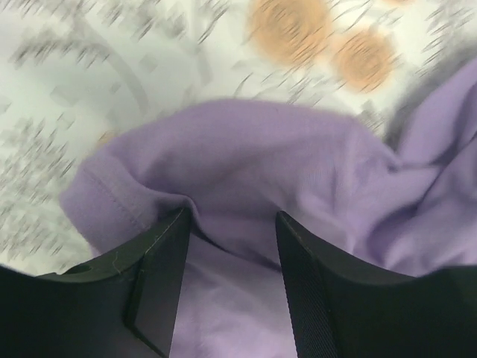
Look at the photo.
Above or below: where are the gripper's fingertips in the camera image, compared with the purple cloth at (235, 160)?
below
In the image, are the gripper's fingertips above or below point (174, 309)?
above
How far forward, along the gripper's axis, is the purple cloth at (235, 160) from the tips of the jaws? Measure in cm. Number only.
1.9
